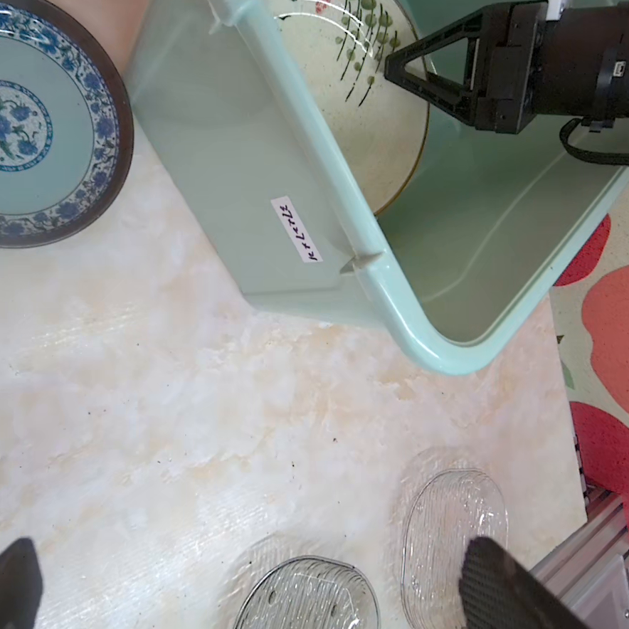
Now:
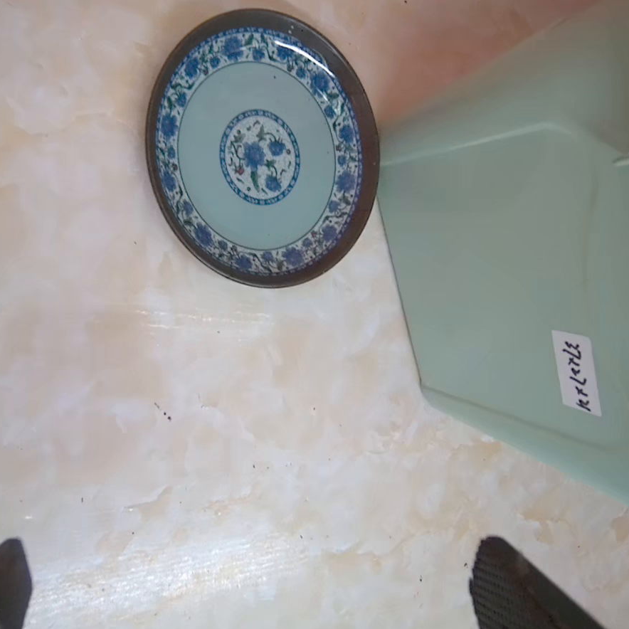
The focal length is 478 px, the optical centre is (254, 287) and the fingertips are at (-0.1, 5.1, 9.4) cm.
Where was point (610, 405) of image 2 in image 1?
[321, 248]
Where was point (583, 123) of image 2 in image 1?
[197, 6]
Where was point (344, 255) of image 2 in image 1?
[117, 195]
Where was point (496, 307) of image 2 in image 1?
[240, 198]
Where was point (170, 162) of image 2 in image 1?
out of view
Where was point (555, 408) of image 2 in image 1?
[303, 269]
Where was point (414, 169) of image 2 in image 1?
[153, 97]
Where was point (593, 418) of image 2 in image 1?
[321, 265]
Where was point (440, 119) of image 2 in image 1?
[142, 42]
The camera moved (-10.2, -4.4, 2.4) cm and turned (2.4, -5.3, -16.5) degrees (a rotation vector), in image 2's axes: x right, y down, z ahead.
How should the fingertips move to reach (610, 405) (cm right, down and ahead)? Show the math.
Match in image 1: (321, 248)
Lens distortion: small
Without the rotation = (321, 248) rotated by (-2.4, 5.3, 16.5) degrees = (372, 295)
Disparity in x = 372 - 610 = -238 px
Pixels from centre = 372 - 254 = 118 px
Depth = (focal length * move right - pixels from centre * move ahead) / disparity = (478 * (-10.2) - 118 * 2.4) / (-238) = (-4875.6 - 283.2) / (-238) = -5158.8 / (-238) = 21.7 cm
Right of the camera ≈ 16.2 cm
Down from the camera ≈ 5.0 cm
Offset = (right, down, depth) - fingertips = (16.2, 5.0, 21.7) - (-0.1, 5.1, 9.4) = (16.3, -0.1, 12.3) cm
Between the fingers? no
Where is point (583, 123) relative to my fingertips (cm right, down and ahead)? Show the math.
Match in image 1: (197, 6)
Lens distortion: small
Without the rotation = (197, 6) rotated by (-2.4, 5.3, 16.5) degrees = (319, 34)
Disparity in x = 319 - 583 = -264 px
Pixels from centre = 319 - 254 = 65 px
Depth = (focal length * move right - pixels from centre * move ahead) / disparity = (478 * (-10.2) - 65 * 2.4) / (-264) = (-4875.6 - 156) / (-264) = -5031.6 / (-264) = 19.1 cm
Right of the camera ≈ 13.2 cm
Down from the camera ≈ -6.1 cm
Offset = (right, down, depth) - fingertips = (13.2, -6.1, 19.1) - (-0.1, 5.1, 9.4) = (13.3, -11.2, 9.7) cm
Between the fingers? no
